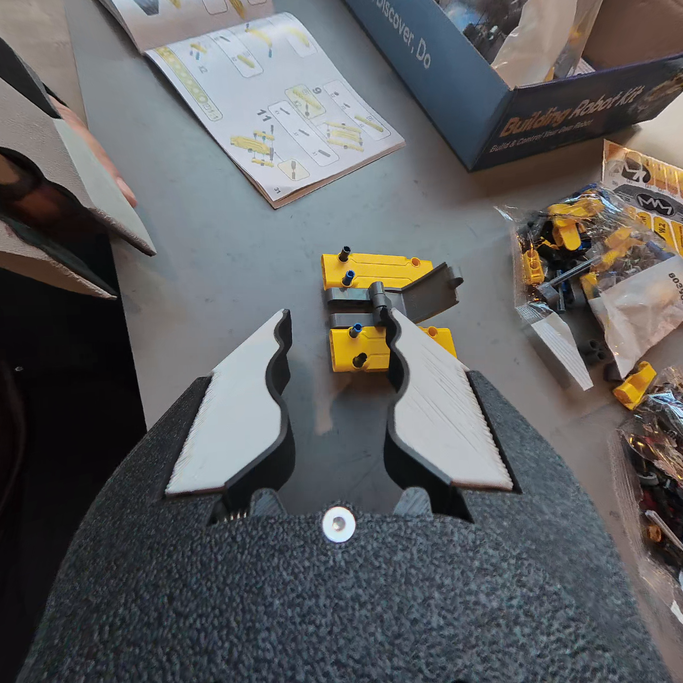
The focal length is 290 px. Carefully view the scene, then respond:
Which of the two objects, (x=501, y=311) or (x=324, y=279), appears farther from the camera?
(x=501, y=311)

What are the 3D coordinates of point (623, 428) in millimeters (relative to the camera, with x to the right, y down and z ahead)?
(168, 52, 170)

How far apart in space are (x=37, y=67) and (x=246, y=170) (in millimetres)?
1781

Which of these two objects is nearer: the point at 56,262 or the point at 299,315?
the point at 56,262

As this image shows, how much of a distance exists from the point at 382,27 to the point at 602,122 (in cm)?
20.9

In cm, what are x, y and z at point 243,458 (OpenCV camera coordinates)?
(-2.3, 2.7, 6.7)

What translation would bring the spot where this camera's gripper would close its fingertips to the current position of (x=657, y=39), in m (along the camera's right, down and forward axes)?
(0.289, -0.262, 0.109)

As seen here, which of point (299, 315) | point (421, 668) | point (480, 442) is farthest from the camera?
point (299, 315)

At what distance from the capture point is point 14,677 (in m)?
0.167

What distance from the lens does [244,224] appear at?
0.188 m

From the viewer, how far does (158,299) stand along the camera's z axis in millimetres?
163

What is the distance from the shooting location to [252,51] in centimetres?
22.9

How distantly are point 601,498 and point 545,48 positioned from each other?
0.266 m

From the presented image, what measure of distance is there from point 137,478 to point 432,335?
14.7 cm

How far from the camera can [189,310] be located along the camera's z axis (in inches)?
6.43

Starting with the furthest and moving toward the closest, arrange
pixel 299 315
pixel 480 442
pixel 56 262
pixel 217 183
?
pixel 217 183 > pixel 299 315 > pixel 56 262 > pixel 480 442

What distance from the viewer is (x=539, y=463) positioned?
0.067 m

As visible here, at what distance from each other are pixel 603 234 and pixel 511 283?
0.071 metres

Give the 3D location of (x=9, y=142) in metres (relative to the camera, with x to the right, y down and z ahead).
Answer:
(-0.137, -0.082, 0.118)

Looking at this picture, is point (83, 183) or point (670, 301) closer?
point (83, 183)

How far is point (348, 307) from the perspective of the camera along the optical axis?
168mm

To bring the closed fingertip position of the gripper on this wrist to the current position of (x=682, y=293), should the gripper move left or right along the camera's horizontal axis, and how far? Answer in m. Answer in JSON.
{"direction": "right", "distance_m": 0.212}

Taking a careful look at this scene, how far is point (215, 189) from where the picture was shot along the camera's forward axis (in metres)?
0.194

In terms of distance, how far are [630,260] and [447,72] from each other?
0.185 meters

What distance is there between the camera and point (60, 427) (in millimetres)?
222

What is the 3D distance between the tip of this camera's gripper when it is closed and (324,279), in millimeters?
26

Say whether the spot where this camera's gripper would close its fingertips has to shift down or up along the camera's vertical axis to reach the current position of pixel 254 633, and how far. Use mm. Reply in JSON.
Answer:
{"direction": "down", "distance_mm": 55}
